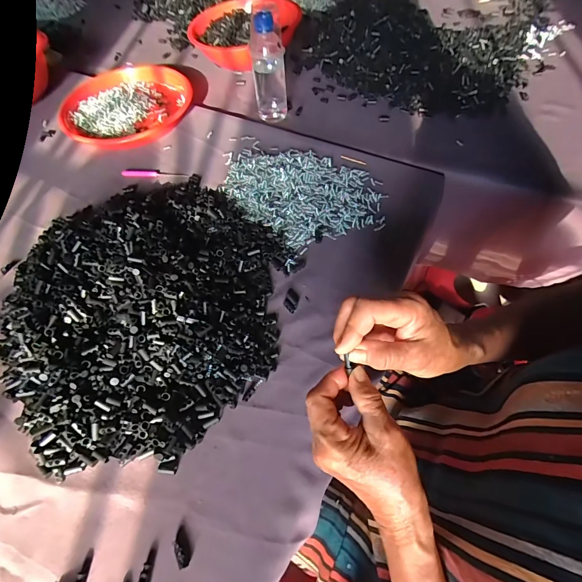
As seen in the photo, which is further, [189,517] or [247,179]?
[247,179]

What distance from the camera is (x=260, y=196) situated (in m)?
0.553

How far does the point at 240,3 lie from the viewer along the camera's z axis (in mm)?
821

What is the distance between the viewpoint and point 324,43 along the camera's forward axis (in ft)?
2.615

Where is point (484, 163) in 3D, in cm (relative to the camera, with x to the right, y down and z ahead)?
(32.6, -21.6, 58.8)

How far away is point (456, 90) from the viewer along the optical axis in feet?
2.248

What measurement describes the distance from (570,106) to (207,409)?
80.9 centimetres

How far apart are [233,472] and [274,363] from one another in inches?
4.76

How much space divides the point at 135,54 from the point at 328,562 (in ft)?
3.560

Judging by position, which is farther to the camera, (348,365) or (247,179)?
(247,179)

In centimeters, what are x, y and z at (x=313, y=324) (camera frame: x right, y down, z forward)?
(2.9, 4.3, 44.3)

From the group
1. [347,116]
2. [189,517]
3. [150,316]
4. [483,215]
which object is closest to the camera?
[189,517]

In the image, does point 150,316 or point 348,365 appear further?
point 150,316

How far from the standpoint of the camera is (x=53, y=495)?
0.353 m

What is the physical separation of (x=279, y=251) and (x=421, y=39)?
0.610 m

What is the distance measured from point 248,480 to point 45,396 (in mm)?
234

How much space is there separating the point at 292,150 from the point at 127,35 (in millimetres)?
656

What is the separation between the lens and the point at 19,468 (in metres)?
0.364

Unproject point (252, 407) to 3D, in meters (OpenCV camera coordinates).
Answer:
(-0.043, 0.131, 0.391)

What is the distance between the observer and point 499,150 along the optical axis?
0.600 meters

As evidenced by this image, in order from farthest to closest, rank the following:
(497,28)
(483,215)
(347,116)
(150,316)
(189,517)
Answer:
1. (497,28)
2. (347,116)
3. (483,215)
4. (150,316)
5. (189,517)

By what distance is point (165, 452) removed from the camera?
1.178 feet

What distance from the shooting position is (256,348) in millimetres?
416
